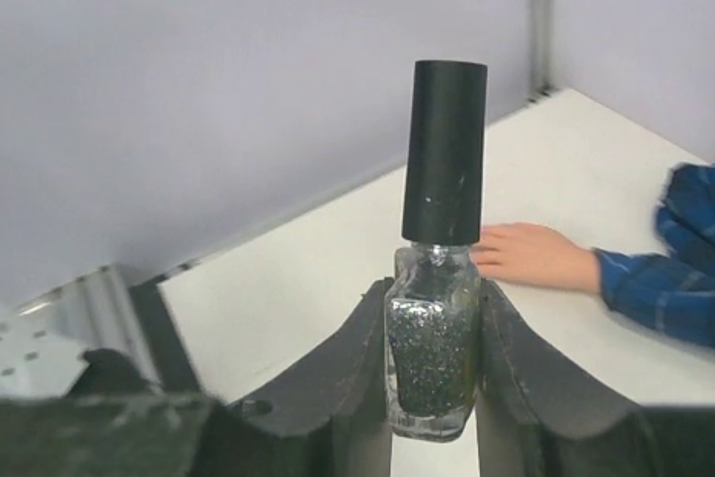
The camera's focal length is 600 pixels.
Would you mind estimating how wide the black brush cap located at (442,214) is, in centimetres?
1.4 centimetres
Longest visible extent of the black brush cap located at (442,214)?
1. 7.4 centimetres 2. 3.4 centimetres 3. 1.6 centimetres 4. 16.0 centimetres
2. 3.4 centimetres
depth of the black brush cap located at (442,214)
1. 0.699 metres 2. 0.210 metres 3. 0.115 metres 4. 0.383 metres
3. 0.115 metres
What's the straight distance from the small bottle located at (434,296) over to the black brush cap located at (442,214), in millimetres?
16 millimetres
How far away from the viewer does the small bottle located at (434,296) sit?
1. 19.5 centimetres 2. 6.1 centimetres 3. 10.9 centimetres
3. 10.9 centimetres
